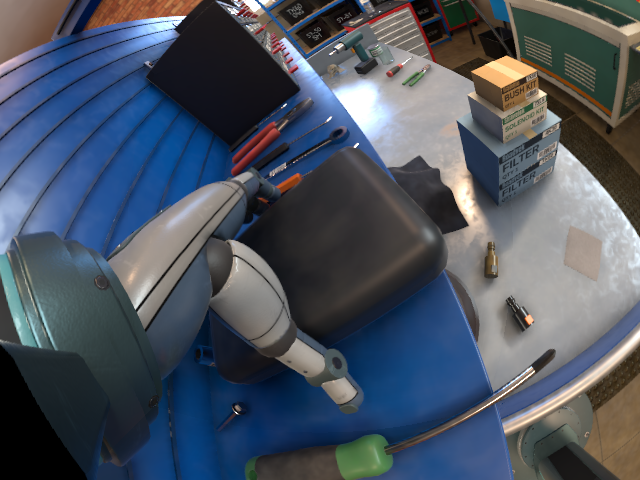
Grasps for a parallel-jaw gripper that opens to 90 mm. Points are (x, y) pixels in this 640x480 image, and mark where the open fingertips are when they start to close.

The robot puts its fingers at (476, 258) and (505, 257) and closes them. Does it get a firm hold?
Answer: Yes

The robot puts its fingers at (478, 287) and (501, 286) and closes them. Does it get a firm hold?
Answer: No

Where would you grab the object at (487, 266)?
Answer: [[479, 260], [502, 261]]

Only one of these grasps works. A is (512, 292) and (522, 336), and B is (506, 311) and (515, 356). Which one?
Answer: A

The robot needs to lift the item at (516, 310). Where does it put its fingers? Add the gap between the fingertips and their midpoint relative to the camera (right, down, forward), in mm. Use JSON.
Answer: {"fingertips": [[507, 321], [526, 305]], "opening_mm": 49, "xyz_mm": [361, 135, 332]}

